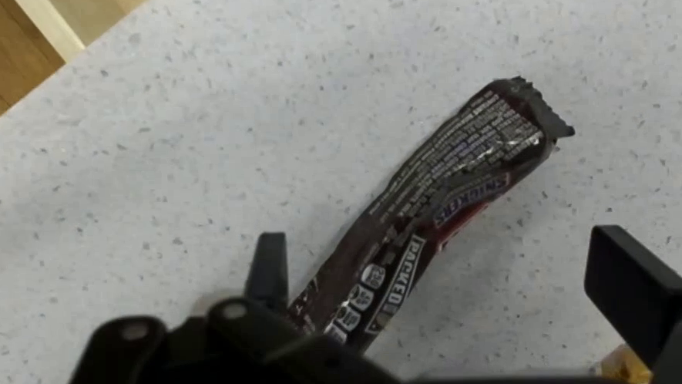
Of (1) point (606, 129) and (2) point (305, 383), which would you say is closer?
(2) point (305, 383)

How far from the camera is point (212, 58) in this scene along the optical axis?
19.6cm

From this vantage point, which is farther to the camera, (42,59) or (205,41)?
(42,59)

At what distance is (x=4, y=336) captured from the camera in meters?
0.22

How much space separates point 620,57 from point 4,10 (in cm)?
110.1

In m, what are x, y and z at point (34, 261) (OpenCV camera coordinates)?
(-0.116, 0.026, 0.212)

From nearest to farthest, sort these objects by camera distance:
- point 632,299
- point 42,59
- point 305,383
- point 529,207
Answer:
1. point 305,383
2. point 632,299
3. point 529,207
4. point 42,59

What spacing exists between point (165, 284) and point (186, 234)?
0.075 feet

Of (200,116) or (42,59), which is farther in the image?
(42,59)

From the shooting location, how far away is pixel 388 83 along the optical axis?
20.2 cm

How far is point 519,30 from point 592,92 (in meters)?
0.04

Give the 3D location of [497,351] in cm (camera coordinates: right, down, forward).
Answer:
(6.4, 6.5, 23.2)

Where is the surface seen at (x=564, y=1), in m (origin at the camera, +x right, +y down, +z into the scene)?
(0.077, -0.066, 0.197)

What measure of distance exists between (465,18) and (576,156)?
6.6 cm

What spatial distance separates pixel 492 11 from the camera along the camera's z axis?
197mm

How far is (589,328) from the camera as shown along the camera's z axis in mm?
231

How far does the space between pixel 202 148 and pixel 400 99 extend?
0.07 meters

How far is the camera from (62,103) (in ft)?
0.64

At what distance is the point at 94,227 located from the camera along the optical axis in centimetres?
21.0

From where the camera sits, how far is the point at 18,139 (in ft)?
0.65

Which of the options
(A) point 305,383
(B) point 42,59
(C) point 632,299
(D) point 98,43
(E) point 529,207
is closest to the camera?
(A) point 305,383

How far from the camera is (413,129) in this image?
20.7cm
